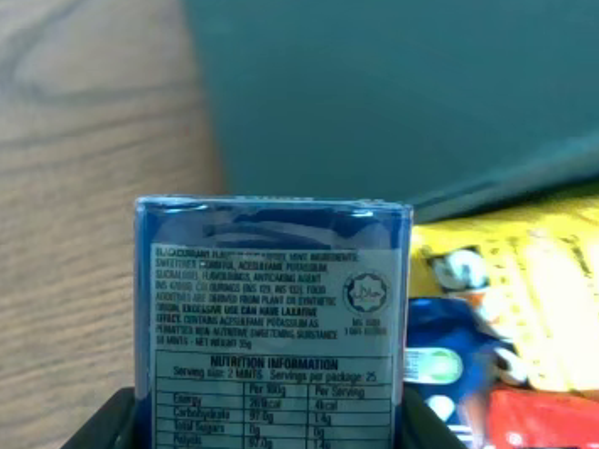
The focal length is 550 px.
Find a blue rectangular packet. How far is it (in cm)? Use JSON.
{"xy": [274, 274], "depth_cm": 6.9}
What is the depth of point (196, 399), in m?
0.071
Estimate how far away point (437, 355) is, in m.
0.165
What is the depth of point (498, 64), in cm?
18.8
